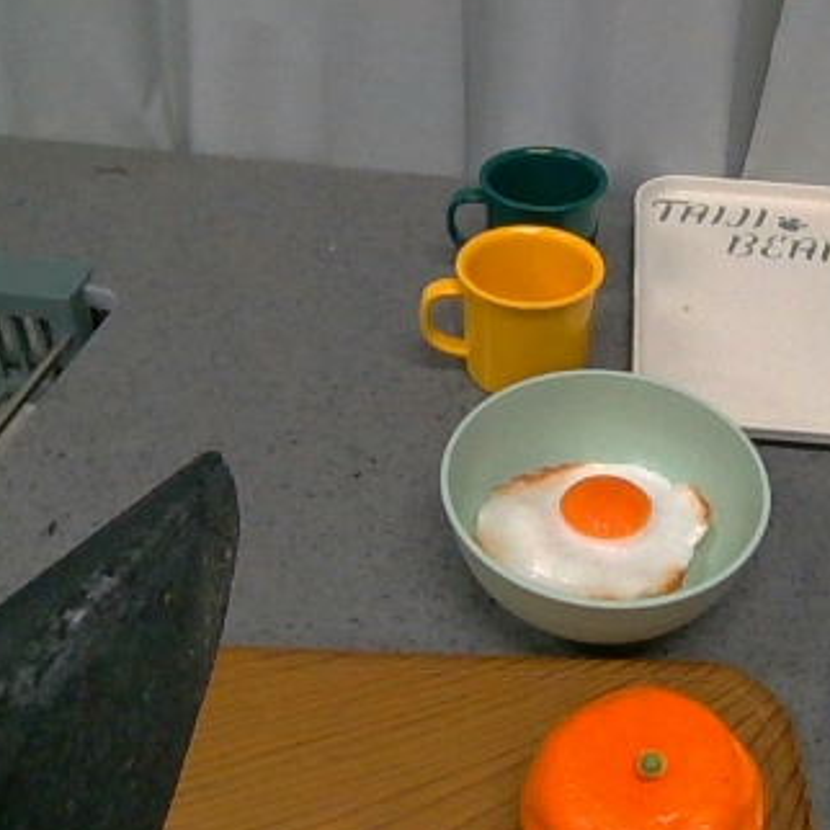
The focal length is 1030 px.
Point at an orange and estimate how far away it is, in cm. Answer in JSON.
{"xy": [643, 800], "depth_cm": 29.3}
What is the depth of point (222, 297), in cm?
61.8
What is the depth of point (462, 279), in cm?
52.0
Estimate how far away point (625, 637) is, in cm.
39.0
